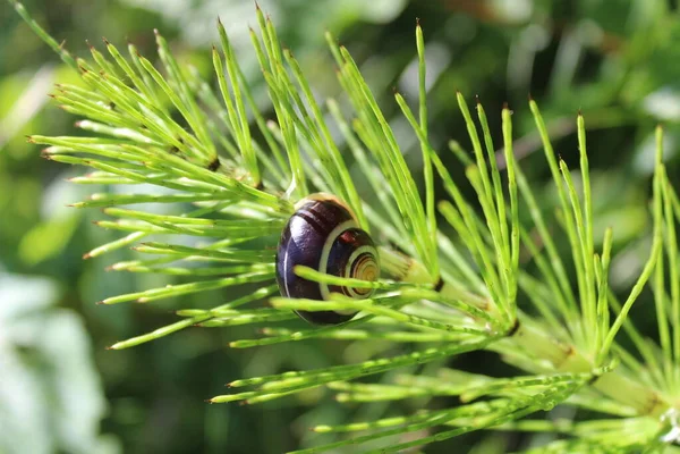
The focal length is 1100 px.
The snail shell at (324,254) appears at a camera distance of 0.167 metres.
Pixel (288,268) and the snail shell at (324,254) are 0.006 metres apart.
In this image, the depth of pixel (357,249) is roughly 0.169 metres.
The depth at pixel (288,268) is 0.167 metres.
Measured from the camera, pixel (290,241) is 0.168 metres away.
The camera is separated from pixel (333,237) by 0.168 metres.
Straight-line distance, pixel (290,241) to pixel (333,237): 0.007 metres.
